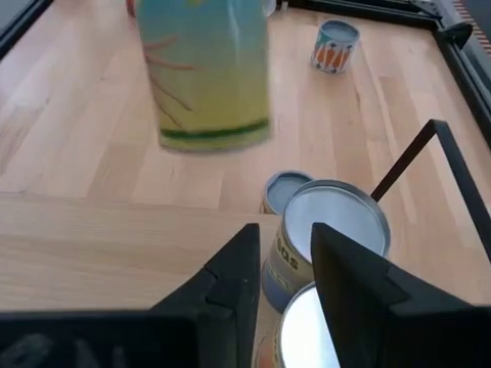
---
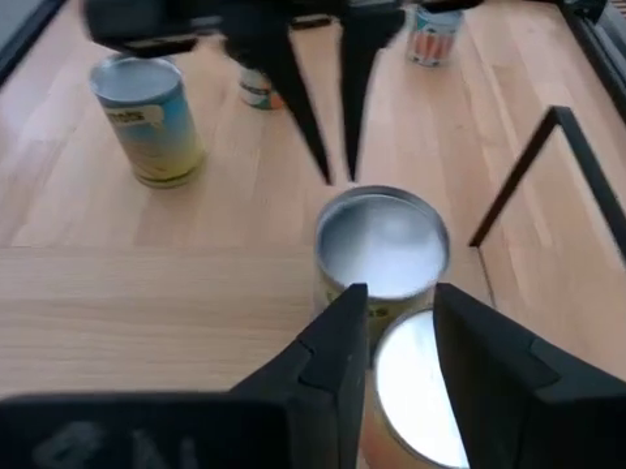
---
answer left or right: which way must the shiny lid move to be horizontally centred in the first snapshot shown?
left
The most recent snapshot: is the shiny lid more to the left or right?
right
